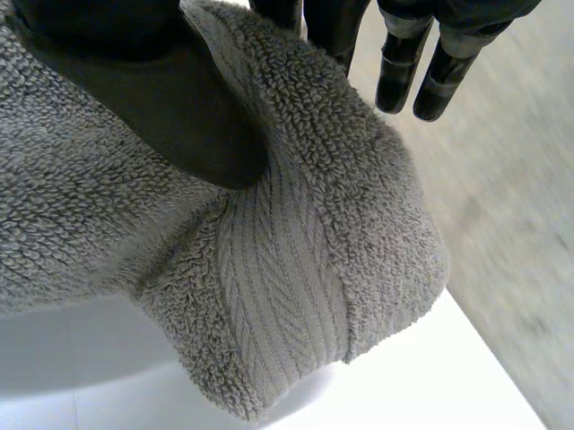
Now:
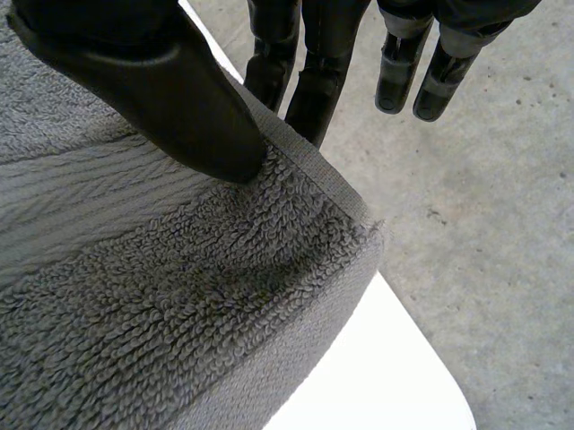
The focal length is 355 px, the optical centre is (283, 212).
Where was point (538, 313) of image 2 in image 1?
out of view
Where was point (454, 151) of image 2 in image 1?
out of view
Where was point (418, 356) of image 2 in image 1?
out of view
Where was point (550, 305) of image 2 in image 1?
out of view
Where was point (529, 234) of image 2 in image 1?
out of view
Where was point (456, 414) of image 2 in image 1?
out of view
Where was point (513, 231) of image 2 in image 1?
out of view
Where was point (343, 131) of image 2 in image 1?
[559, 349]
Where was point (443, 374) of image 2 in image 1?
out of view
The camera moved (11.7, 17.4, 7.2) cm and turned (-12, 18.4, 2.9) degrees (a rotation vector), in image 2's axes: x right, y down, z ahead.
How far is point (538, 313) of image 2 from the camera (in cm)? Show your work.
In image 1: out of view, so can't triangulate
Estimated depth ~ 42.9 cm
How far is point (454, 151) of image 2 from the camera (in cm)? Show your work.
In image 1: out of view, so can't triangulate
Estimated depth ~ 45.4 cm
